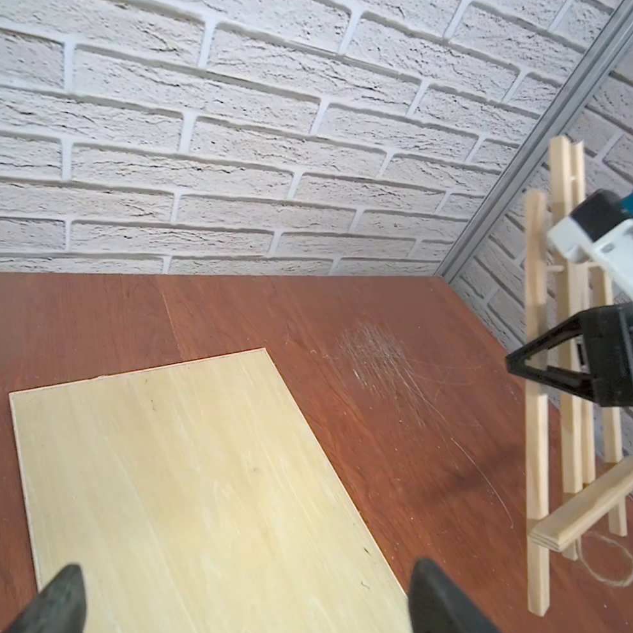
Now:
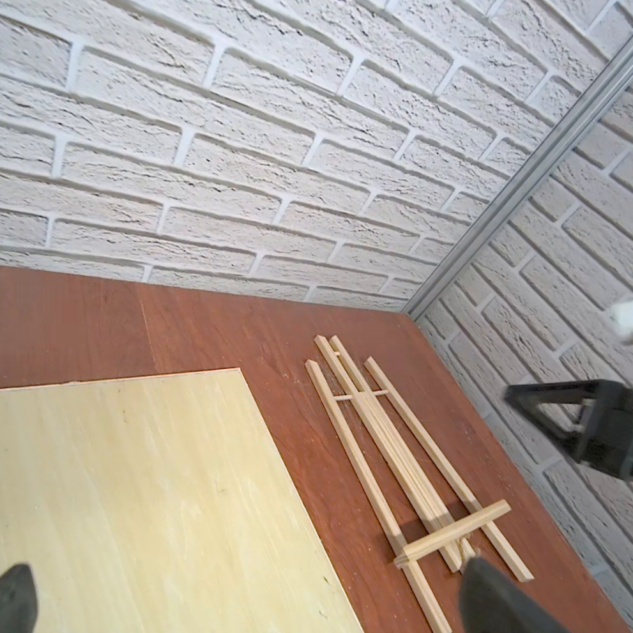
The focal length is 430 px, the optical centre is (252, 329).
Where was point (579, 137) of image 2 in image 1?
[615, 58]
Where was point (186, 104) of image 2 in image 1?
[183, 88]
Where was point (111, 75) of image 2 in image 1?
[106, 69]
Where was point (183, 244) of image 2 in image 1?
[199, 231]
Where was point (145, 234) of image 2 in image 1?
[160, 225]
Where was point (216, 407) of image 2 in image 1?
[244, 388]
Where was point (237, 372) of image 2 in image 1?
[263, 353]
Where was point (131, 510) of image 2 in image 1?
[165, 494]
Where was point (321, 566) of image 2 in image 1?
[361, 538]
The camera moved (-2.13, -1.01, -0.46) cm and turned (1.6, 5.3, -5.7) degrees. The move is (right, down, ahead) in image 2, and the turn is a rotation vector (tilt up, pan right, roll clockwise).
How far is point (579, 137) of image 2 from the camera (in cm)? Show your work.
Same point in image 1: (615, 58)
Lens distortion: small, but non-square pixels can throw off triangulation
Estimated depth ≈ 70.1 cm
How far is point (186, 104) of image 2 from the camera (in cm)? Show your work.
Same point in image 1: (183, 88)
Lens distortion: small, but non-square pixels can throw off triangulation
Estimated depth ≈ 48.1 cm
